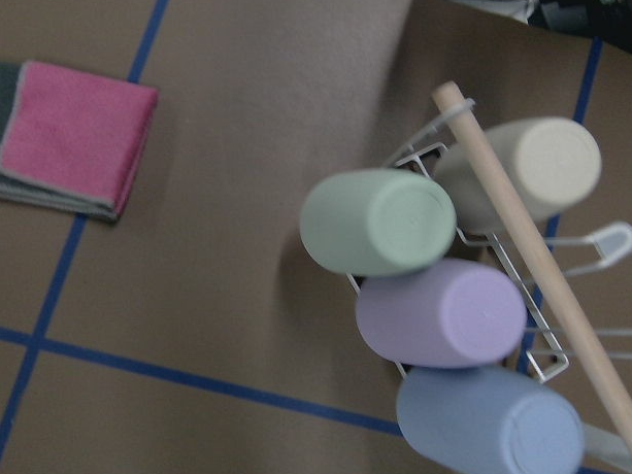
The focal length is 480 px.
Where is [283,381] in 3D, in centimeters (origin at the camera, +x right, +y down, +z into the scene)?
(-2.8, 12.1, 39.8)

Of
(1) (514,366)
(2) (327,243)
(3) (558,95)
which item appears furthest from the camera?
(3) (558,95)

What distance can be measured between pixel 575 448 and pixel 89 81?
1.408 feet

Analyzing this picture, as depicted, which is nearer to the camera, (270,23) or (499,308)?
(499,308)

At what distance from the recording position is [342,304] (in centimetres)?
41.0

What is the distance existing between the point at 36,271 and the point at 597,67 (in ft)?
1.784

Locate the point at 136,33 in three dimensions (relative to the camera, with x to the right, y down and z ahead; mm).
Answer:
(-159, -180, 417)

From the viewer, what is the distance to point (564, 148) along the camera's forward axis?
27.6 centimetres

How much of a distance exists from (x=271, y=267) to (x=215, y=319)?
64 millimetres

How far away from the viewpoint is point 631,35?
1.514ft

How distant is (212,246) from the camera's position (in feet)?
1.322

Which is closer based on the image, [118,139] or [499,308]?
[499,308]

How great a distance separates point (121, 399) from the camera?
382mm

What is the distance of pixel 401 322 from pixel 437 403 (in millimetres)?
62

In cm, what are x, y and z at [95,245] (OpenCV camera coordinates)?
(-18.3, 0.7, 39.3)

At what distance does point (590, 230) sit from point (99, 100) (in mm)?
450

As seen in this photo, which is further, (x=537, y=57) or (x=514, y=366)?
(x=537, y=57)

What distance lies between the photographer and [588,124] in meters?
0.455

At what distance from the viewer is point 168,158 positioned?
0.407 m

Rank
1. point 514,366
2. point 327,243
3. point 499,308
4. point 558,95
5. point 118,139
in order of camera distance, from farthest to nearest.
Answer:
point 558,95 → point 514,366 → point 118,139 → point 327,243 → point 499,308

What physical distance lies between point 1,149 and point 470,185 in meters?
0.364

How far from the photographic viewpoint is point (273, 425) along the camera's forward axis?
15.47 inches

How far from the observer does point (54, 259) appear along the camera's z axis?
0.388 metres
